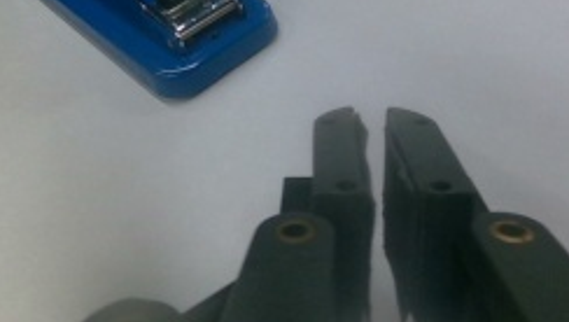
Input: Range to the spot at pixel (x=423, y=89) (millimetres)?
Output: roughly 159 mm
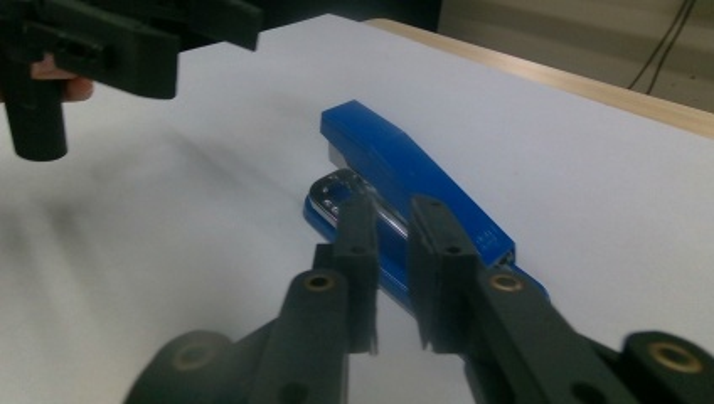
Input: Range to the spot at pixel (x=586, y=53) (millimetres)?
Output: roughly 1184 mm
